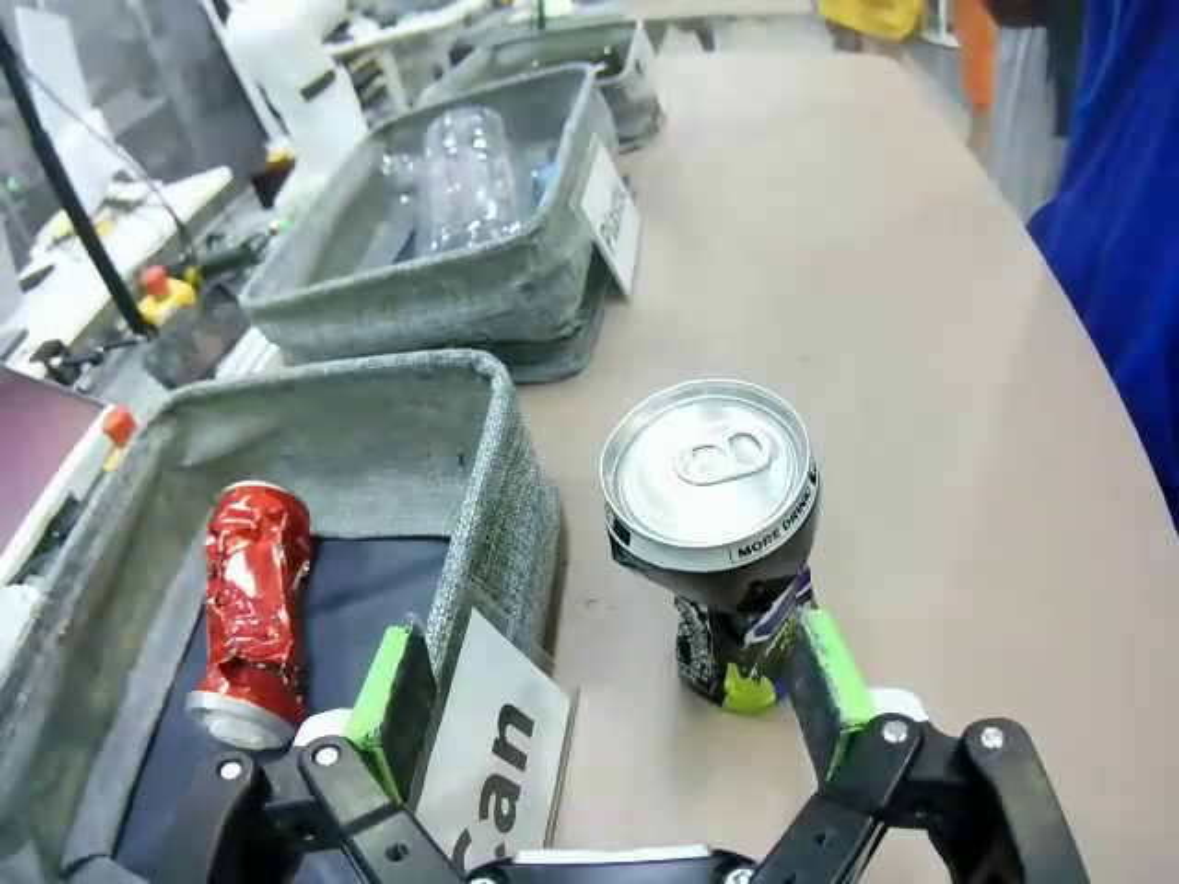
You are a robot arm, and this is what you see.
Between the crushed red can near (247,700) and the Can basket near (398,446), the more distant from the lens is the Can basket.
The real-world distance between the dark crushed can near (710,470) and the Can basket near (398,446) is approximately 0.211 meters.
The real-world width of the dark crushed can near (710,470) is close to 0.051 meters.
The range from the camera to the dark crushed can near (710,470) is 0.167 meters.
